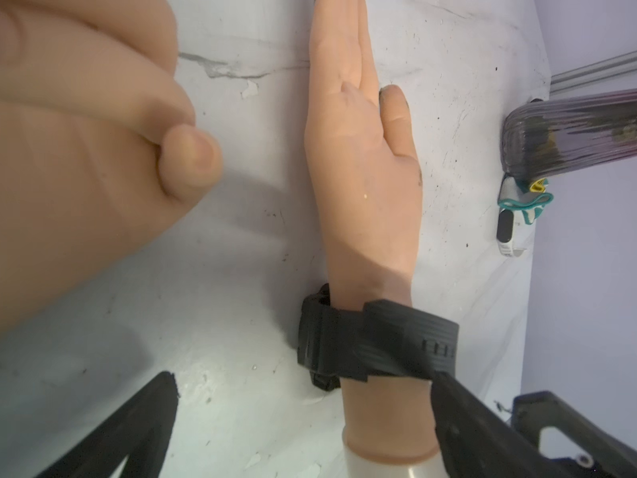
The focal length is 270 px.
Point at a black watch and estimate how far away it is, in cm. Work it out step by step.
Location: (340, 335)
Endpoints: (298, 334), (456, 349)
Span in the image = √((456 − 298)² + (349 − 334)²) = 159 px
Actual span ≈ 7.1 cm
Distance from the camera = focal length × actual span / span in the image = 270 × 7.1 / 159 = 12.1 cm
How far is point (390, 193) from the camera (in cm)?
13.5
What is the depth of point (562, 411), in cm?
11.3
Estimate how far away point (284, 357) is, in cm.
14.8
